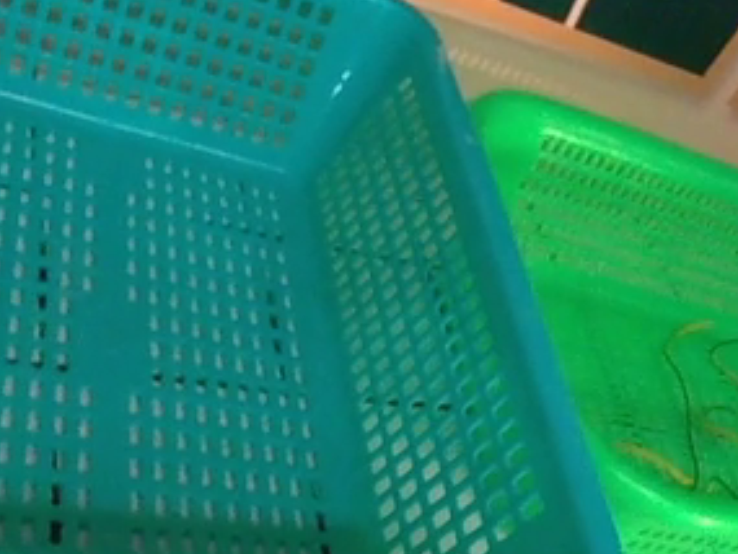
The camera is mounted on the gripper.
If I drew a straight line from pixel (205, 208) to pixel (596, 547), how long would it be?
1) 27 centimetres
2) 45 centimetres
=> 1
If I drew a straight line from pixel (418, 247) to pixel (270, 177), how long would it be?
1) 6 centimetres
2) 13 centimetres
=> 2
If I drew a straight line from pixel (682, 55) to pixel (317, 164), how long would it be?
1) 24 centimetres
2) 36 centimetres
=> 1
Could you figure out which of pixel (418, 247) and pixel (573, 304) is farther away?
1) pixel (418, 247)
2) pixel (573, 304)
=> 2
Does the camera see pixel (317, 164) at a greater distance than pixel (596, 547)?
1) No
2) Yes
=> 2
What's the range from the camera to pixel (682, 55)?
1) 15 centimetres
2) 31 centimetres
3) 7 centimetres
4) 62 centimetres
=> 4
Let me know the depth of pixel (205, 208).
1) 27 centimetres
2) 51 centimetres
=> 2
